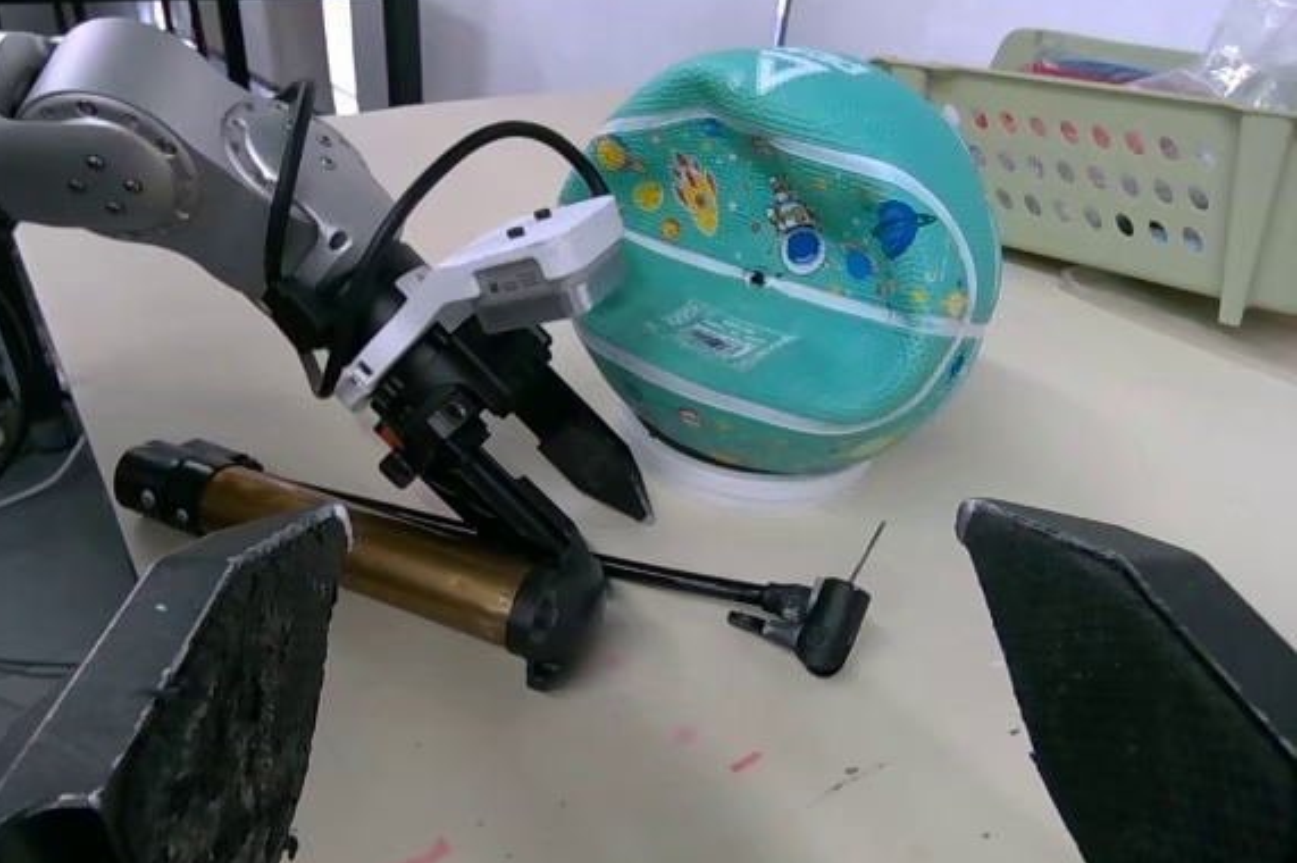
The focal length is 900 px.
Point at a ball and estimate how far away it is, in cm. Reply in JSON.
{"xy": [800, 312], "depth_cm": 31.8}
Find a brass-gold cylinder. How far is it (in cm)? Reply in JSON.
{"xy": [441, 577], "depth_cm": 28.6}
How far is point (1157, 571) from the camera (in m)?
0.07
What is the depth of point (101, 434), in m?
0.37
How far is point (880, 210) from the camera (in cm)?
29.3
